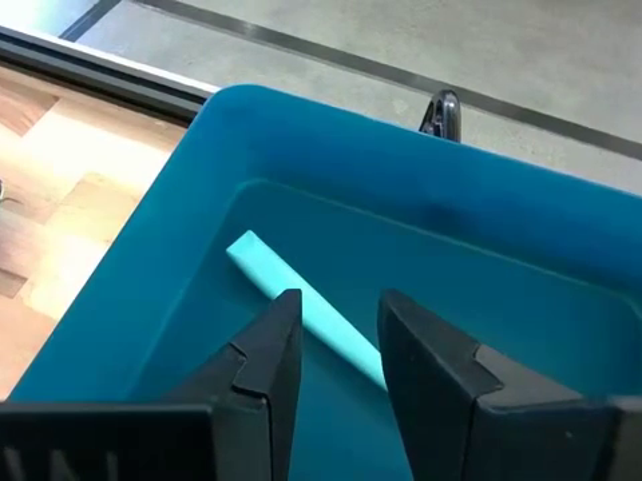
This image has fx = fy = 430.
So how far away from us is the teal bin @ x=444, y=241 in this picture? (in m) 0.249 metres
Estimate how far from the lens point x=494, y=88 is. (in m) 1.519 metres
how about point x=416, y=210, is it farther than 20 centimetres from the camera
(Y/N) Y
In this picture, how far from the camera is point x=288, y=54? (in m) 1.553 metres
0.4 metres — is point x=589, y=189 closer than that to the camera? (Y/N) Y
